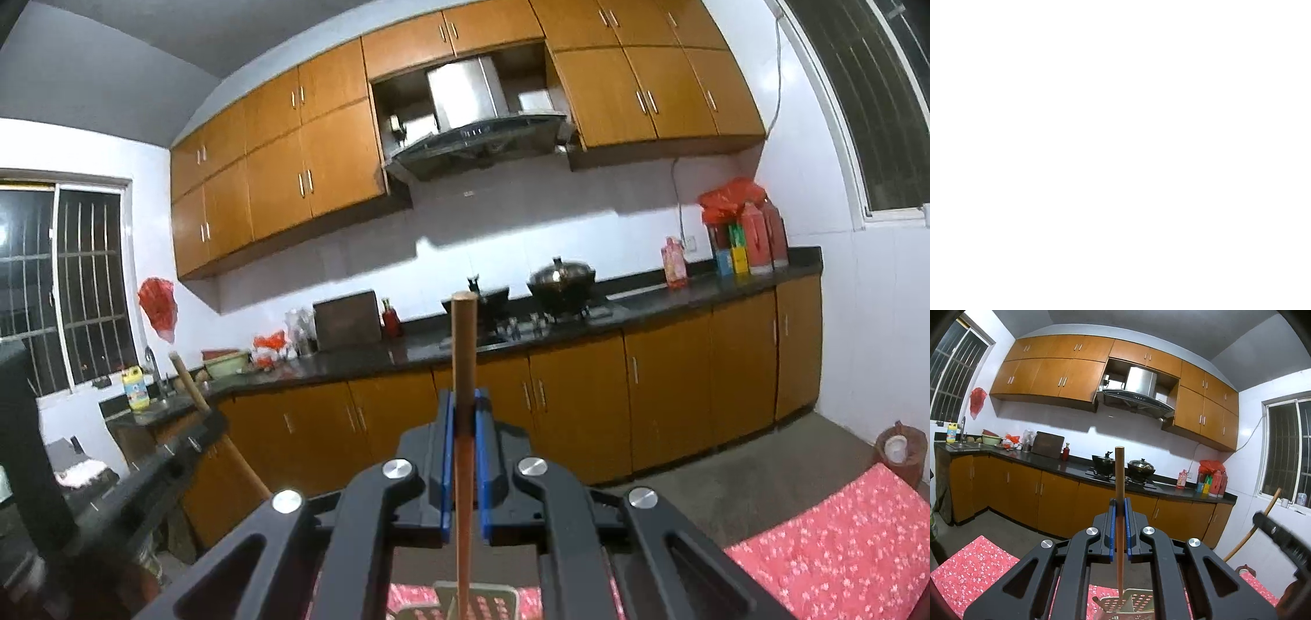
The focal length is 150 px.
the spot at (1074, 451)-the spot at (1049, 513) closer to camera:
spot at (1049, 513)
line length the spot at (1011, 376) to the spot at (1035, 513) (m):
1.78
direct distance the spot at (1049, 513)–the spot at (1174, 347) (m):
2.62
